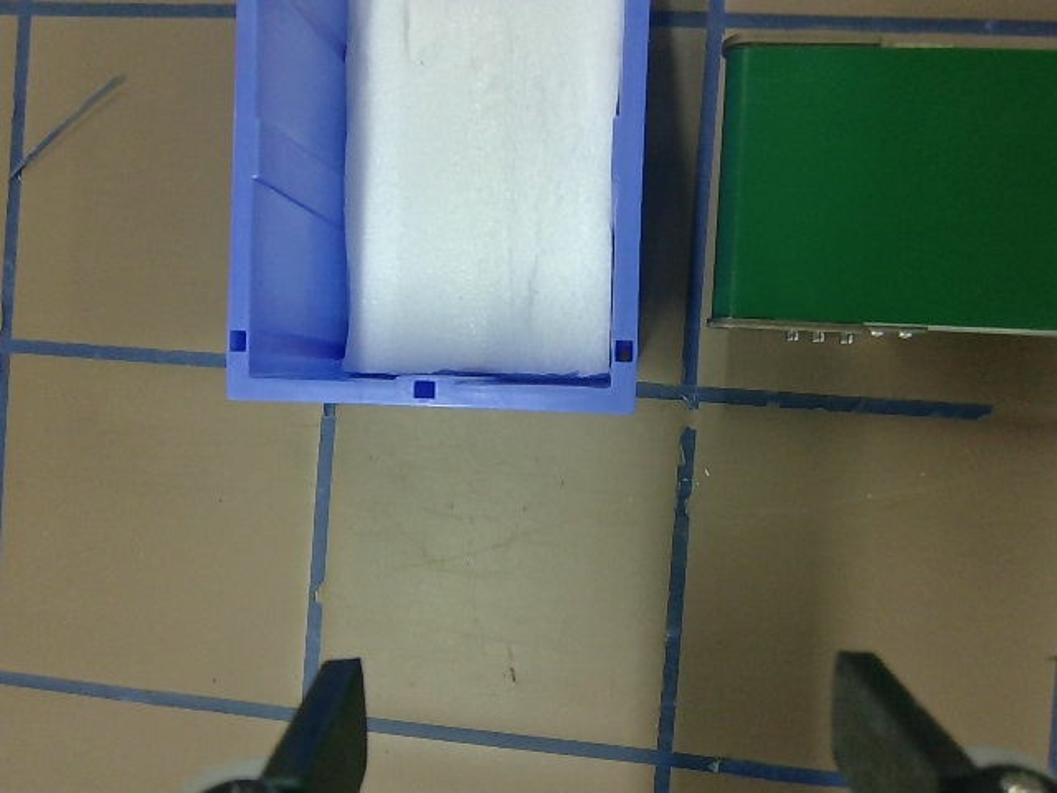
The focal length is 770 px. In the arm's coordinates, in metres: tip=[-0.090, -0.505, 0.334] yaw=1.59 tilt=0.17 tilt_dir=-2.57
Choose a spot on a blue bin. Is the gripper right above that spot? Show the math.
Blue bin: pixel (288, 313)
Going straight down, the gripper lands at: (604, 504)
Gap right in the image ≈ -0.168 m
Gap up in the image ≈ 0.115 m
Image right, in the arm's axes = (cos(yaw), sin(yaw)) = (cos(1.59), sin(1.59)) = (-0.019, 1.000)
Image up, in the arm's axes = (-sin(yaw), cos(yaw)) = (-1.000, -0.019)
Move = gap right × image right + gap up × image up = -0.168 × (-0.019, 1.000) + 0.115 × (-1.000, -0.019) = (-0.112, -0.170) m
Goal = tip + move = (-0.090, -0.505) + (-0.112, -0.170) = (-0.202, -0.675) m
Length of the move = √((-0.112)² + (-0.170)²) = 0.204 m
Lined up (within 0.02 m)? 0.204 ≥ 0.02, so no
